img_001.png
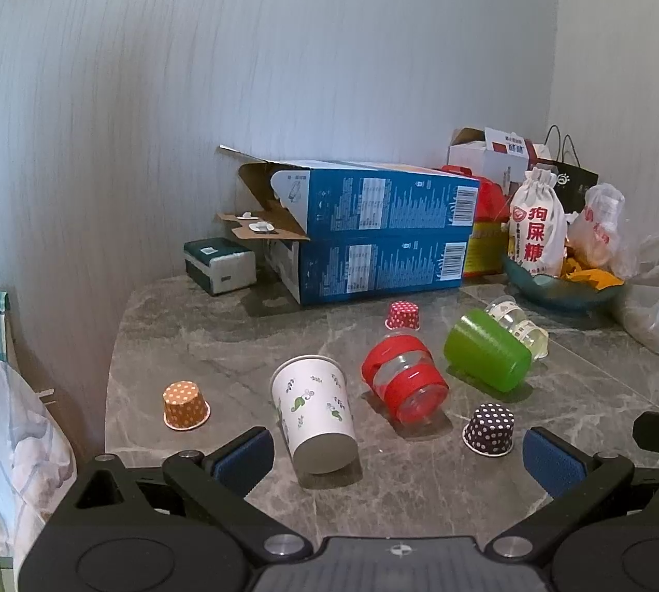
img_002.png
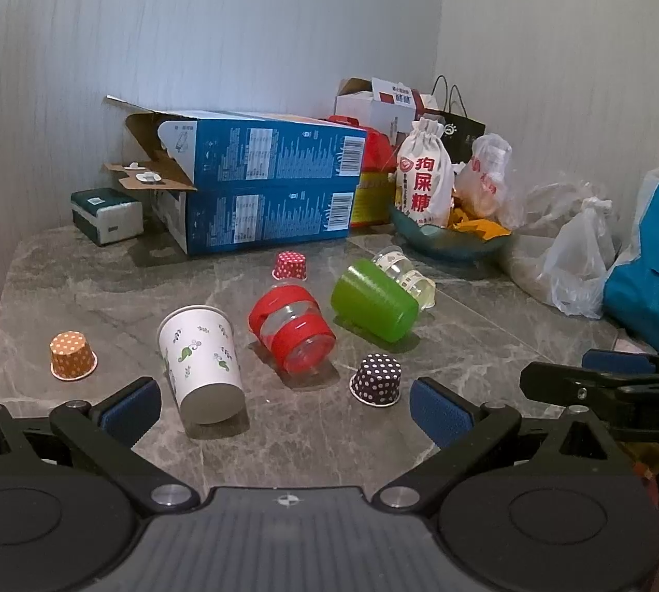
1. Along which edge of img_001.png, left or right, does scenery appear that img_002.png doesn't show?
Left
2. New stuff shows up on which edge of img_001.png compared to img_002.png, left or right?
Left
